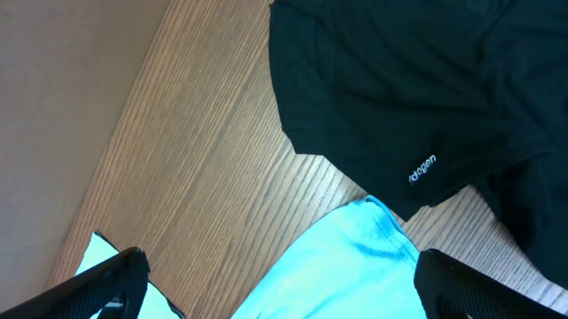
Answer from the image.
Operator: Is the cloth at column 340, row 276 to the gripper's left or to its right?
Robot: Right.
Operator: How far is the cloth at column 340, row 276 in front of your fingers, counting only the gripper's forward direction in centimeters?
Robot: 16.7cm.
